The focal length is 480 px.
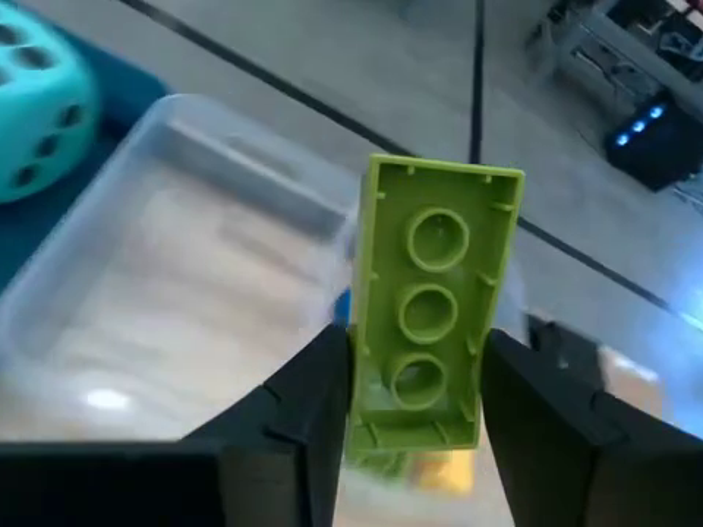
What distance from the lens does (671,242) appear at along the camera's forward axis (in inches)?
111.68

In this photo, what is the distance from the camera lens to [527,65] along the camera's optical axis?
332.9 centimetres

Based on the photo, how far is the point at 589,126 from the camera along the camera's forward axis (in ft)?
10.650

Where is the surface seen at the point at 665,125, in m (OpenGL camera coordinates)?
(1.938, 0.853, -2.861)

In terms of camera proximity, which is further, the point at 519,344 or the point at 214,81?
the point at 214,81

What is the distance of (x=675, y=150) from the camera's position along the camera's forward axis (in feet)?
9.663

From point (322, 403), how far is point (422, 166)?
0.165 ft

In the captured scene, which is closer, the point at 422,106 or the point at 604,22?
the point at 422,106

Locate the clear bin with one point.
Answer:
(179, 293)

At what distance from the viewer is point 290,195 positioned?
1.184ft

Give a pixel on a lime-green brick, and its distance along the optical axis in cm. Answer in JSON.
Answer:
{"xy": [429, 316], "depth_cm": 10.5}

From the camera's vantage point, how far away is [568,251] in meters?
2.279

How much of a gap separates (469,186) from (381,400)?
0.051 metres

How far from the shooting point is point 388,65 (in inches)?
94.60

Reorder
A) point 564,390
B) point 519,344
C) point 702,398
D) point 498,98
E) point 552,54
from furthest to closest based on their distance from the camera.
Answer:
point 552,54
point 498,98
point 702,398
point 519,344
point 564,390

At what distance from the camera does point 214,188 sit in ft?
1.216

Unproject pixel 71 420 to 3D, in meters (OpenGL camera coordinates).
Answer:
(-0.148, -0.083, -0.256)

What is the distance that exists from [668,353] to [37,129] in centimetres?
256.8

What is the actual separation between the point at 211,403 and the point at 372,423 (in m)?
0.211
